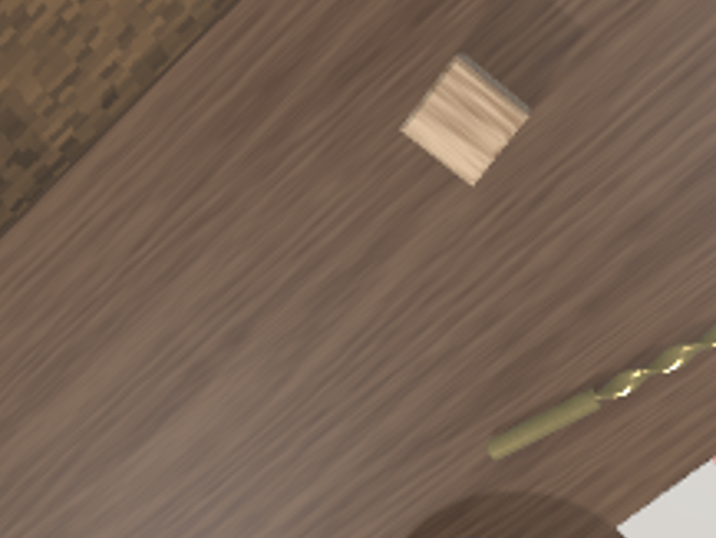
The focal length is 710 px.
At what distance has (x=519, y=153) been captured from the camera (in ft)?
0.703

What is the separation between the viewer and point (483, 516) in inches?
10.14

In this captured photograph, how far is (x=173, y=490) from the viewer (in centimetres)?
28.3

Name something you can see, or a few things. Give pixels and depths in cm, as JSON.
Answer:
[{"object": "block", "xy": [466, 120], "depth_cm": 19.1}]

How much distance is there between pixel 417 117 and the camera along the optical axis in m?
0.194

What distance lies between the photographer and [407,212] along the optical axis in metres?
0.229

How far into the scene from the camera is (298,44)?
0.727 ft

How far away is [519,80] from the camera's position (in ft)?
0.681
